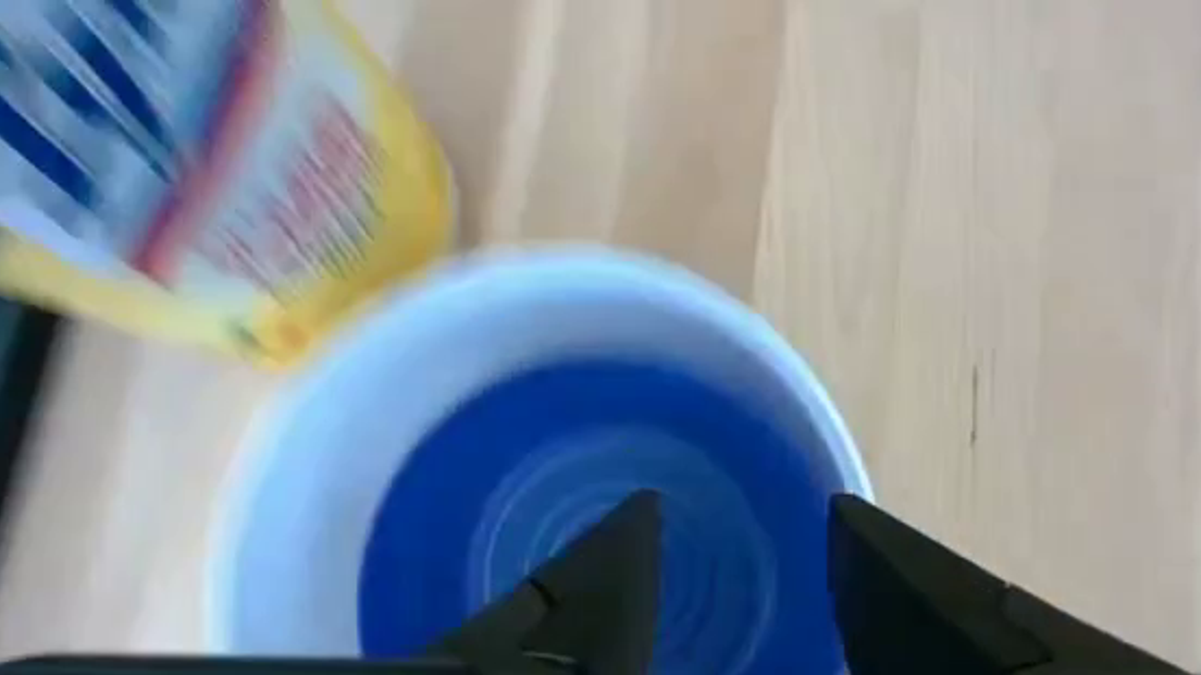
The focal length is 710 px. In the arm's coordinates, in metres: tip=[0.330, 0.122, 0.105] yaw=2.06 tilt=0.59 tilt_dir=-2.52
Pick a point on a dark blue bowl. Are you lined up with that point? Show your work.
Dark blue bowl: pixel (725, 508)
Going straight down, the gripper lands at: (743, 541)
Offset right in the picture ≈ -0.004 m
Offset up in the picture ≈ 0.009 m
Picture right, in the arm's axes = (cos(yaw), sin(yaw)) = (cos(2.06), sin(2.06)) = (-0.470, 0.883)
Picture up, in the arm's axes = (-sin(yaw), cos(yaw)) = (-0.883, -0.470)
Move = offset right * picture right + offset up * picture up = -0.004 * (-0.470, 0.883) + 0.009 * (-0.883, -0.470) = (-0.006, -0.008) m
Goal = tip + move = (0.330, 0.122) + (-0.006, -0.008) = (0.324, 0.114) m
Distance to move = sqrt((-0.006)^2 + (-0.008)^2) = 0.010 m
Lined up (within 0.02 m)? 0.010 < 0.02, so yes
